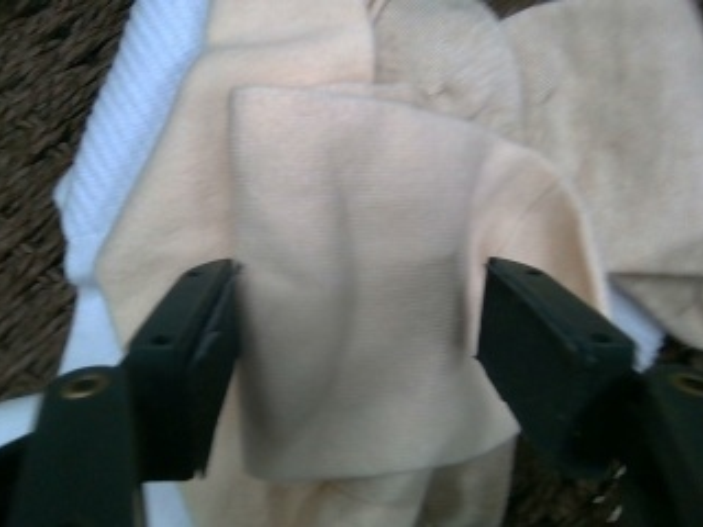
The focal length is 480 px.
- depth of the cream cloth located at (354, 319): 10 cm
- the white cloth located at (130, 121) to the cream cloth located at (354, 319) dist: 7 cm
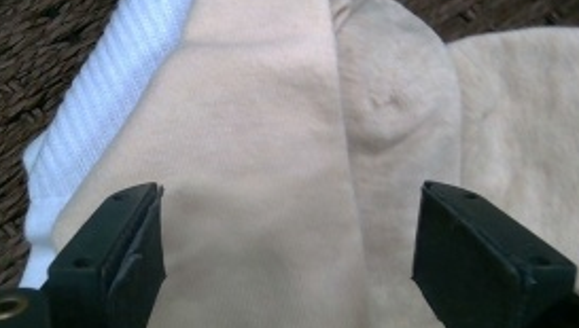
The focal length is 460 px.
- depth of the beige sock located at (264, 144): 12 cm
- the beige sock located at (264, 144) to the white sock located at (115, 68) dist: 5 cm
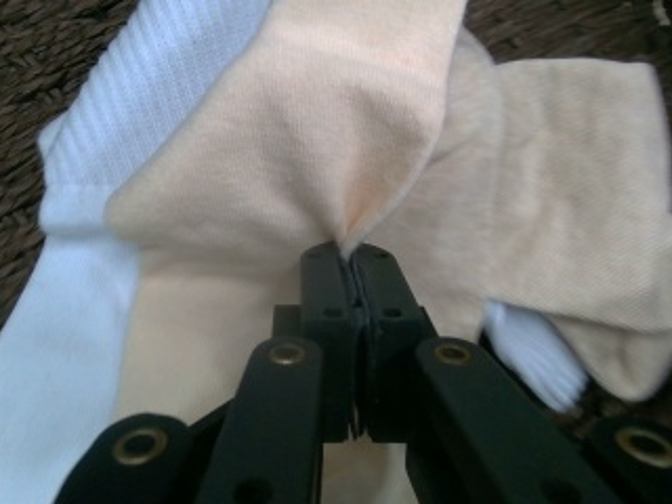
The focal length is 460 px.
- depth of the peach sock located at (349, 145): 9 cm
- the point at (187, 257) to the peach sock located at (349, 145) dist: 4 cm
